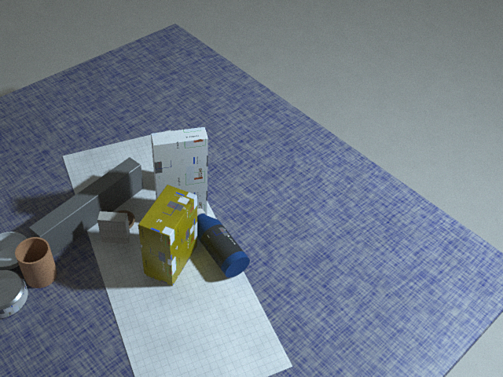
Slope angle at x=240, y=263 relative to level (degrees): 90°
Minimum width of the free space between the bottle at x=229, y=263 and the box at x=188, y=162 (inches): 0.2 inches
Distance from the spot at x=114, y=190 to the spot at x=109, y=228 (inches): 3.5 inches
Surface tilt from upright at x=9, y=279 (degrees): 90°
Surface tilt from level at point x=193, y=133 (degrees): 0°
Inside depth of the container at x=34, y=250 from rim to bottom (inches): 3.0 inches
